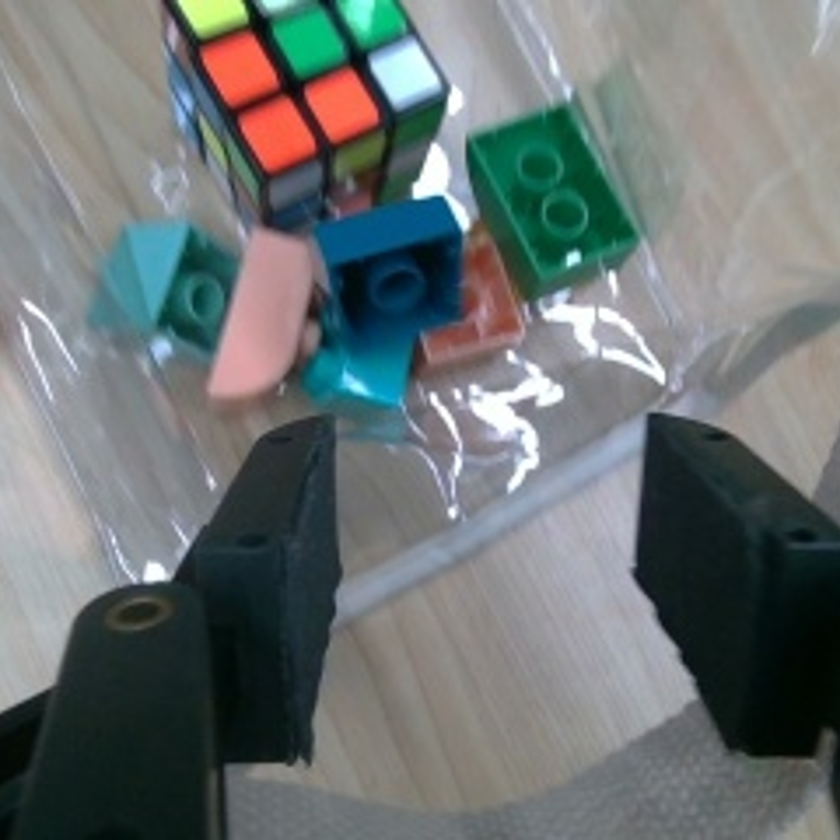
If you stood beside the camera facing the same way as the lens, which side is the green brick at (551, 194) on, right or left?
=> right
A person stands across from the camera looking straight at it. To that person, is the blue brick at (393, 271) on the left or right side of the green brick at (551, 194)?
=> right
